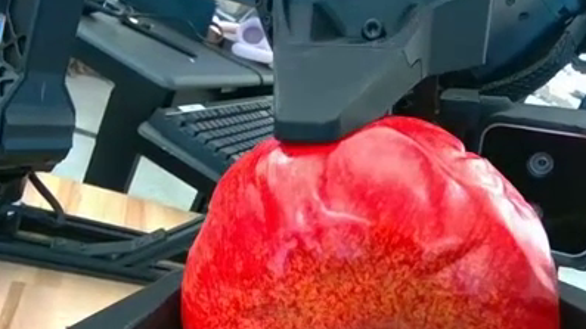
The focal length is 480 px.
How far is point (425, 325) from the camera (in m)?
0.077
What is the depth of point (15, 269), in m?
0.446
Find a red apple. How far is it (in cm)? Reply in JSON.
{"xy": [369, 298], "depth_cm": 7.6}
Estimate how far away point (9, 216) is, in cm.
45.4
